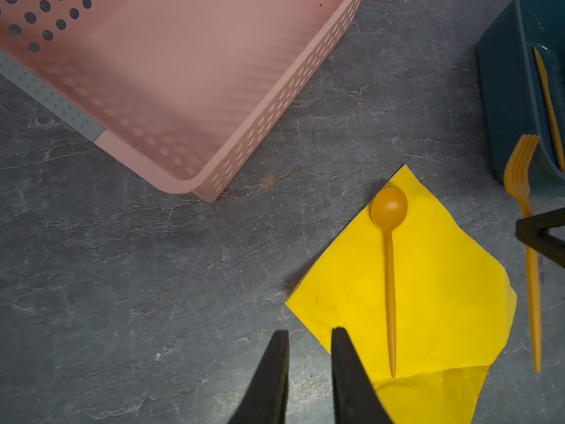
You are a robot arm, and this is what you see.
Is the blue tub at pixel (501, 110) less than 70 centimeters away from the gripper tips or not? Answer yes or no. yes
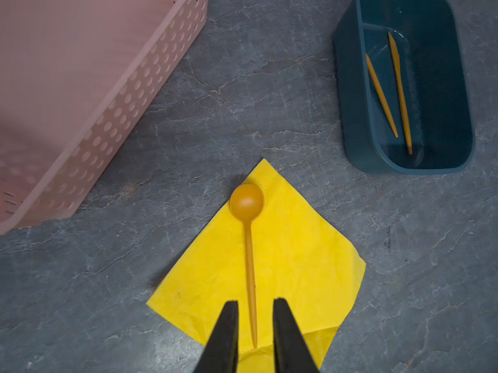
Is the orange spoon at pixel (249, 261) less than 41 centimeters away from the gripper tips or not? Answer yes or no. yes
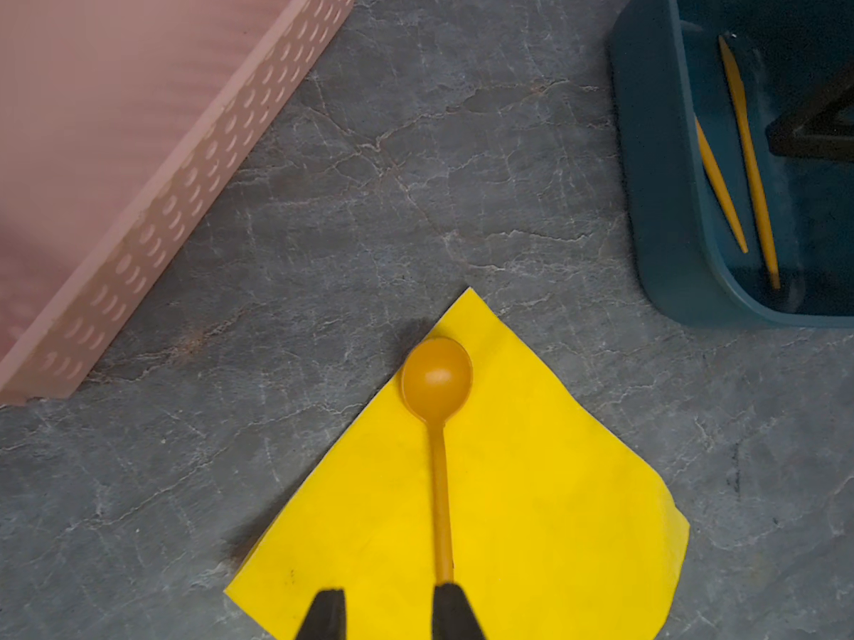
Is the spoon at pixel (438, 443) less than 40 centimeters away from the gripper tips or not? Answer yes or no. yes
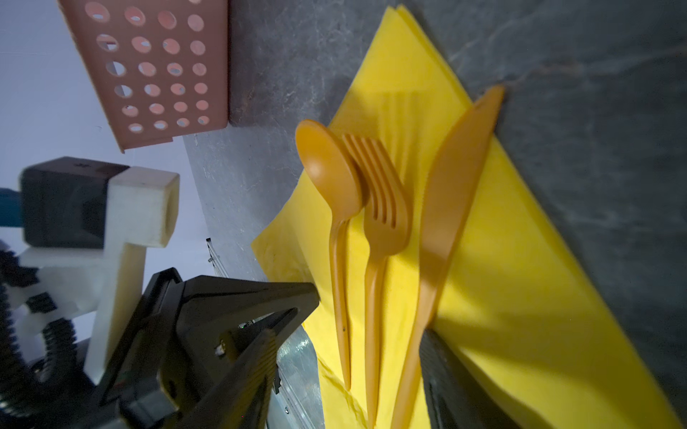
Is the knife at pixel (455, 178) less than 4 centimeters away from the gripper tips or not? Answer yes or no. no
